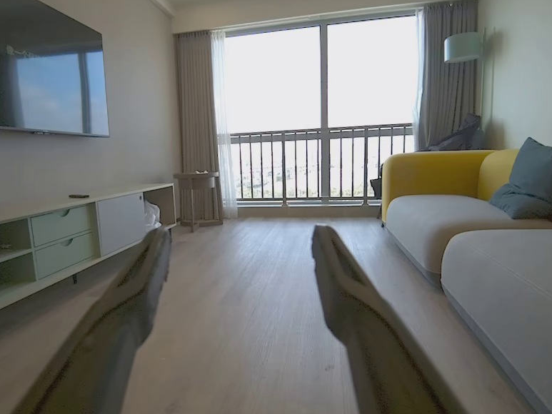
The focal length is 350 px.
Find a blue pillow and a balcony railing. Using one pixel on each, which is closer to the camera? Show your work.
Blue pillow: pixel (533, 195), depth ≈ 154.4 cm
Balcony railing: pixel (282, 158), depth ≈ 365.5 cm
Comparison: 154.4 < 365.5
Closer: blue pillow
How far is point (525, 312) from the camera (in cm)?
88.4
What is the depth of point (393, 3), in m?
3.147
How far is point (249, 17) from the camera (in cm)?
347.8
